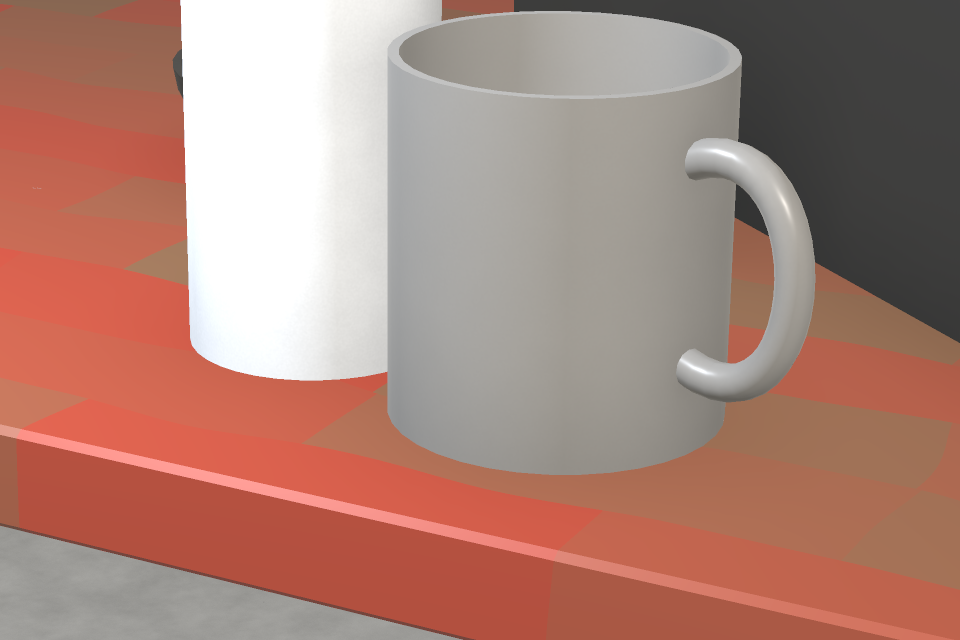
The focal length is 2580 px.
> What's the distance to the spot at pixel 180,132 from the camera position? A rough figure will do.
37 inches
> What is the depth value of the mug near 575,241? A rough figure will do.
25 inches
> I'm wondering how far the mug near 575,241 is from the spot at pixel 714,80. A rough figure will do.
2 inches
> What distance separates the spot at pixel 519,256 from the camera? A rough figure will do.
25 inches
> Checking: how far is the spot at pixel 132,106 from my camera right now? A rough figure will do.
39 inches
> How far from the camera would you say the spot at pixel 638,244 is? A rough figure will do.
25 inches
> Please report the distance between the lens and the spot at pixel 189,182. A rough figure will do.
29 inches
